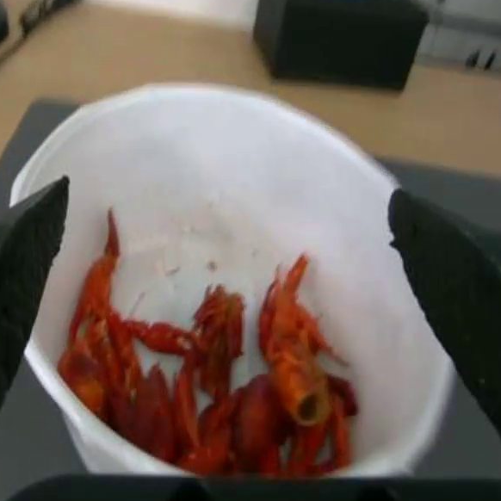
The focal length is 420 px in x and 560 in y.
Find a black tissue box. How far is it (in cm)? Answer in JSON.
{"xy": [334, 27], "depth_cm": 55.5}
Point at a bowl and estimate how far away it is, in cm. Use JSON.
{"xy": [225, 182], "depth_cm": 33.4}
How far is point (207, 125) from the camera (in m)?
0.322
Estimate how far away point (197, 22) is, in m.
0.693
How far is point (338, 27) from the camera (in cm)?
55.7
